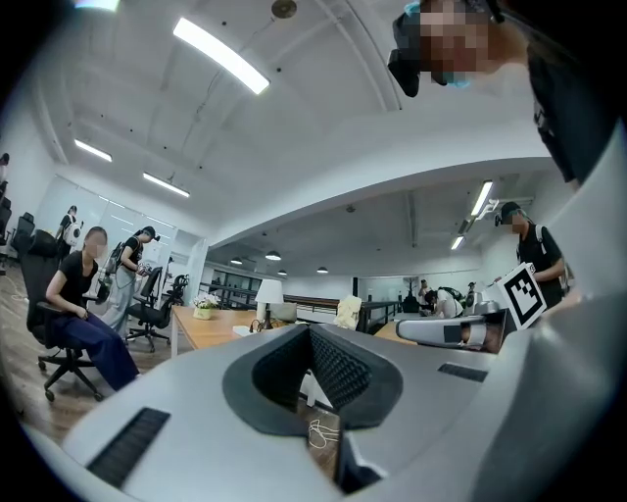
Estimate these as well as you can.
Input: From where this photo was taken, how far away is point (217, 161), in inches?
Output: 109.7 in.
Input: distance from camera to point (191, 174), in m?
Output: 3.021 m.
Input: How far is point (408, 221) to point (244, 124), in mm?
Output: 4562 mm.
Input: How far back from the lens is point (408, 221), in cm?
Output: 376.1 cm.
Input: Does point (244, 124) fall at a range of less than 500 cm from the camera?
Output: Yes.
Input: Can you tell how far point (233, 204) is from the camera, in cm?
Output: 369.4 cm.
